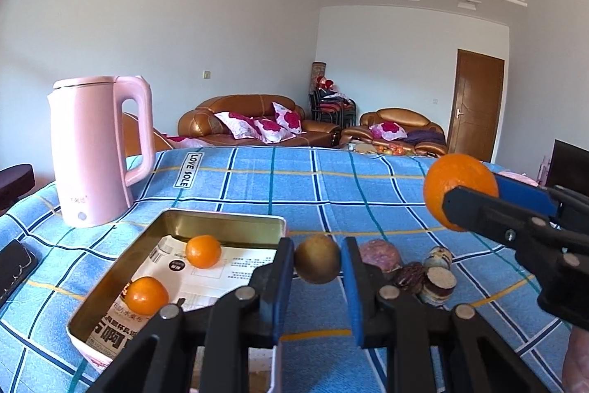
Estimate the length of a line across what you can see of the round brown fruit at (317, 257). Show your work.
True span ≈ 2.5 cm
Endpoints: (317, 234), (317, 283)
Apparent span = 283 - 234 = 49 px
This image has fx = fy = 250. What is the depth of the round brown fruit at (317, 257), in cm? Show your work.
Depth = focal length × true span / apparent span = 250 × 2.5 / 49 = 12.8 cm
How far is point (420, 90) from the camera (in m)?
3.77
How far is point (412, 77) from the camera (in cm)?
377.2
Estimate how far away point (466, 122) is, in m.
3.63
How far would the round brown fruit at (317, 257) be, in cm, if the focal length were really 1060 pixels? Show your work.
Depth = focal length × true span / apparent span = 1060 × 2.5 / 49 = 54.1 cm
